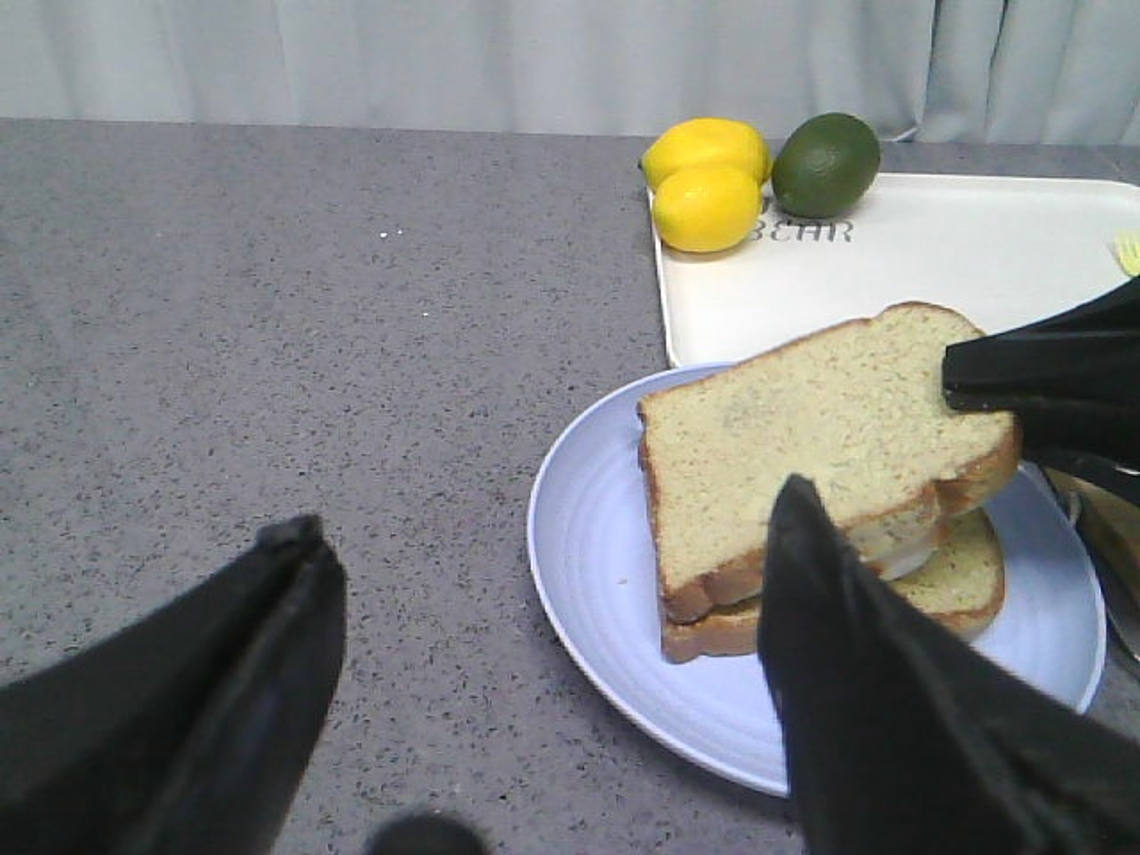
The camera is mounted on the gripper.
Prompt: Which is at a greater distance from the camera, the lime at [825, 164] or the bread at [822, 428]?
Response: The lime.

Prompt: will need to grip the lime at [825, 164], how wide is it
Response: 6.5 cm.

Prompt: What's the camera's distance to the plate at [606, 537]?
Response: 38.2 cm.

